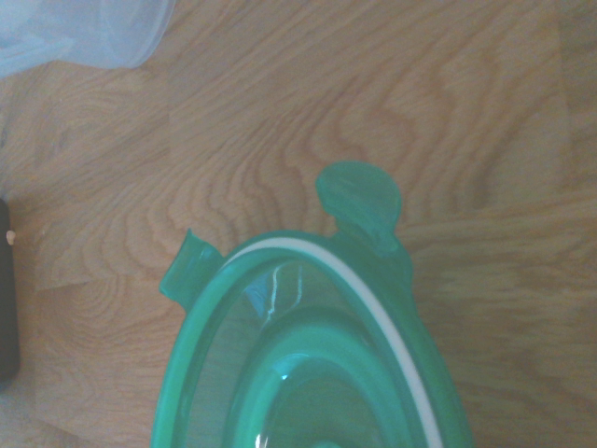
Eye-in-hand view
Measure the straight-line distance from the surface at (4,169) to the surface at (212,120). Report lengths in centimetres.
43.7 centimeters
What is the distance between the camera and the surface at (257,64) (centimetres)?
25.3 centimeters
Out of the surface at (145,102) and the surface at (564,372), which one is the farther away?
The surface at (145,102)
